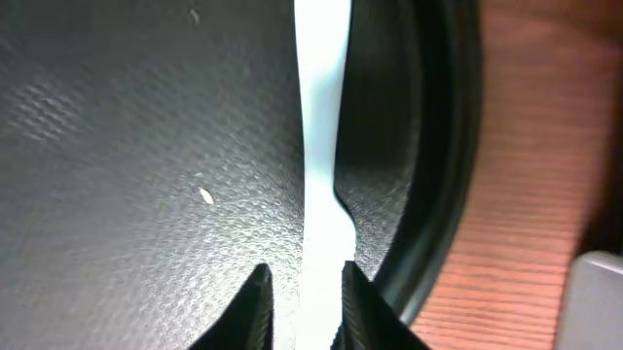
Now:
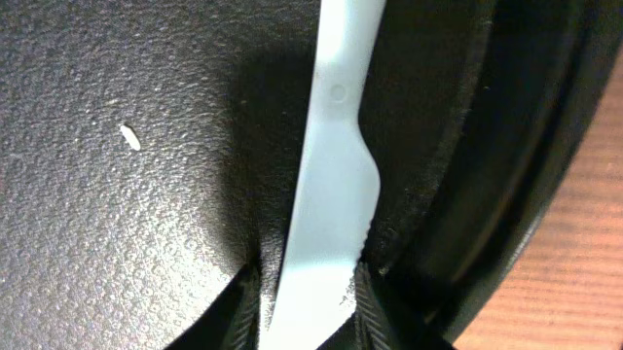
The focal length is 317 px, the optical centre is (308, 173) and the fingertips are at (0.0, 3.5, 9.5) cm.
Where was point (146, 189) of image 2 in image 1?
[210, 228]
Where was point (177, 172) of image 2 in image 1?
[231, 218]
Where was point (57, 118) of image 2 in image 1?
[163, 183]
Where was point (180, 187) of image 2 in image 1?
[232, 228]
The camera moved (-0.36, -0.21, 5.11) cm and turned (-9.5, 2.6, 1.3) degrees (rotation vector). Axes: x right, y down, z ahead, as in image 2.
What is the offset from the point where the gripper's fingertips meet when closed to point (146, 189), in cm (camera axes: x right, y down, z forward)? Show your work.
Same point in image 1: (210, 228)
Lens distortion: small
Corrected for the turn = (210, 228) rotated by (9.5, -2.6, -1.3) degrees = (196, 178)
Parallax in x = 196 - 146 = 50 px
Pixels from centre = 196 - 308 = -112 px
Depth = (focal length * move right - pixels from centre * move ahead) / parallax = (317 * (-0.36) - (-112) * 5.11) / 50 = (-114.12 - (-572.32)) / 50 = 458.2 / 50 = 9.2 cm
Right of the camera = (x - centre x) * depth / focal length = (146 - 308) * 9.2 / 317 = -4.7 cm
Down from the camera = (y - centre y) * depth / focal length = (189 - 173) * 9.2 / 317 = 0.5 cm
From the fingertips = (right, down, depth) - fingertips = (-4.7, 0.5, 9.2) - (0.0, 3.5, 9.5) = (-4.7, -3.0, -0.3) cm
Is that point where the fingertips would close? no
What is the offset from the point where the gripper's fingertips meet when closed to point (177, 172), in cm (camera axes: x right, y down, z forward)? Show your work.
Same point in image 1: (231, 218)
Lens distortion: small
Corrected for the turn = (231, 218) rotated by (9.5, -2.6, -1.3) degrees = (217, 167)
Parallax in x = 217 - 177 = 40 px
Pixels from centre = 217 - 308 = -91 px
Depth = (focal length * move right - pixels from centre * move ahead) / parallax = (317 * (-0.36) - (-91) * 5.11) / 40 = (-114.12 - (-465.01)) / 40 = 350.89 / 40 = 8.8 cm
Right of the camera = (x - centre x) * depth / focal length = (177 - 308) * 8.8 / 317 = -3.6 cm
Down from the camera = (y - centre y) * depth / focal length = (172 - 173) * 8.8 / 317 = 0.0 cm
From the fingertips = (right, down, depth) - fingertips = (-3.6, 0.0, 8.8) - (0.0, 3.5, 9.5) = (-3.6, -3.5, -0.7) cm
Is that point where the fingertips would close? no
